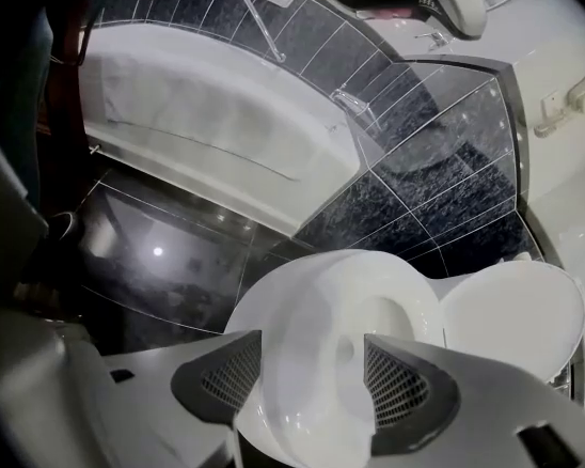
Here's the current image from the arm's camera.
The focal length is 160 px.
camera to the point at 220,290 distance pls
Use a full sentence. Seen from the camera, the point at 220,290 lies at a depth of 471 mm.
Work out how far the point at 244,202 is from the camera's viewpoint. Use a full sentence. From the look of it, the point at 244,202 is 580 mm from the camera.
I'd like the distance from the camera to the point at 167,223. Use a full sentence. From the viewpoint of this photo, the point at 167,223 is 466 mm away.
I want to know how far the point at 401,225 is from the camera. Use a full sentence. The camera sees the point at 401,225 at a depth of 535 mm.
What's the range from the camera to the point at 225,285? Use a full sentence. From the lens, the point at 225,285 is about 484 mm away.
Let me know the depth of the point at 202,170. Use a full sentence. The camera sees the point at 202,170 at a depth of 495 mm.
What's the distance to the point at 392,138 from the camera position? Use a full sentence. The distance between the camera and the point at 392,138 comes out to 354 mm.
